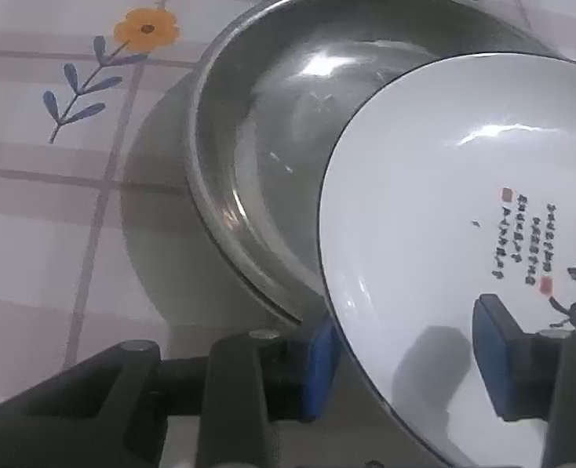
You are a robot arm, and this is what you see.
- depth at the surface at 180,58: 28.3 centimetres
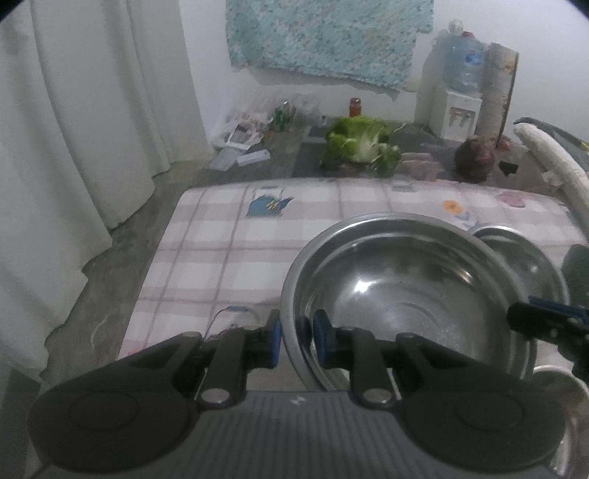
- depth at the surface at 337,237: 17.3 centimetres
